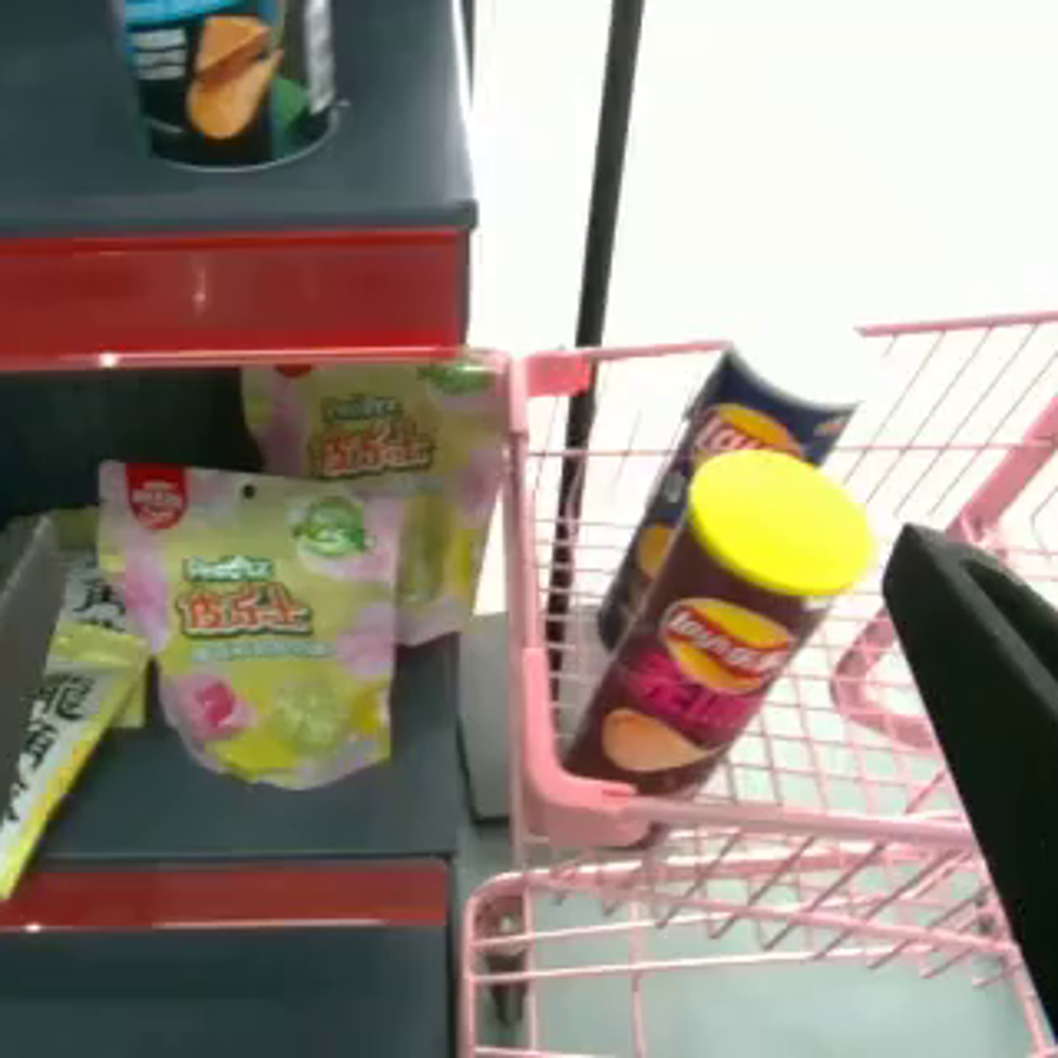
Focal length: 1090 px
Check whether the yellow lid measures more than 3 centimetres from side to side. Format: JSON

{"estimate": true}

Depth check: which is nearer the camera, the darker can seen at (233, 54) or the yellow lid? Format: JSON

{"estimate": "darker can"}

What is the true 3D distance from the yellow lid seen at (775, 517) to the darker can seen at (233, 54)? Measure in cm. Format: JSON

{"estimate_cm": 24.1}

